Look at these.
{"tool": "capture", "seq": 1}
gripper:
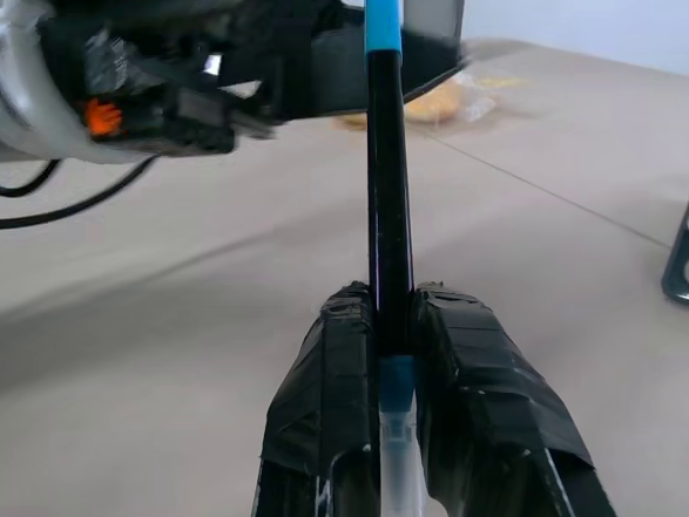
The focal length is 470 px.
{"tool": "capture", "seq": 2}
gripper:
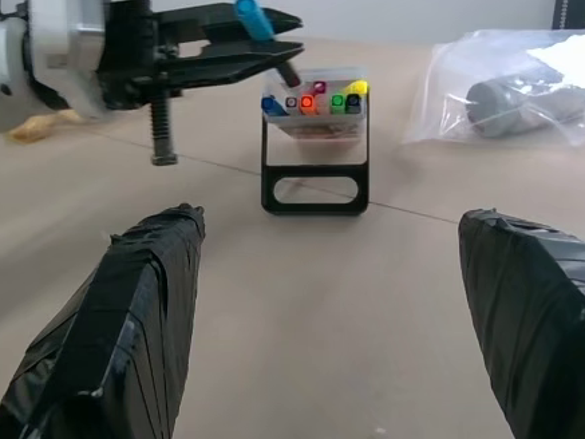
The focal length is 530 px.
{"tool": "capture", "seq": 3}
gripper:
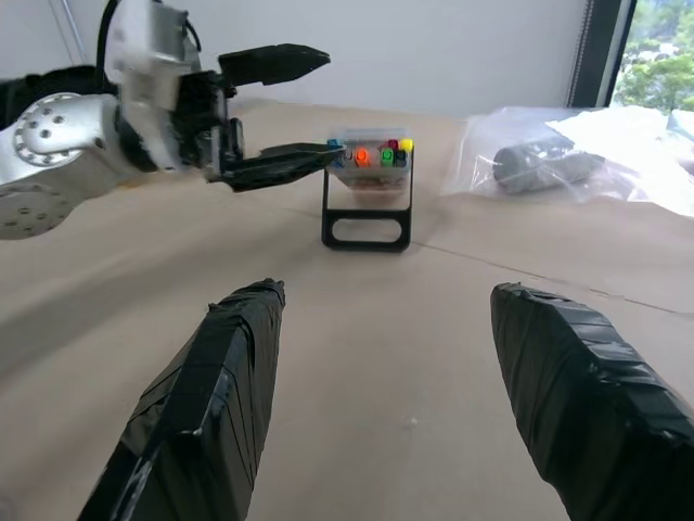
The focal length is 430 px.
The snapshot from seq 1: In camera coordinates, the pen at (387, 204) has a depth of 3.8 in.
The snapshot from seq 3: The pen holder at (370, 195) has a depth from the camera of 16.2 in.
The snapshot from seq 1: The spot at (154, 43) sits 4.9 in from the camera.
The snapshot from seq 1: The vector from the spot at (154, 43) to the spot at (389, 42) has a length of 2.5 in.
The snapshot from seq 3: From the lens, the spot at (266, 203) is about 18.8 in away.
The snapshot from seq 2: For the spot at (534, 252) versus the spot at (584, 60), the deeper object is the spot at (584, 60).
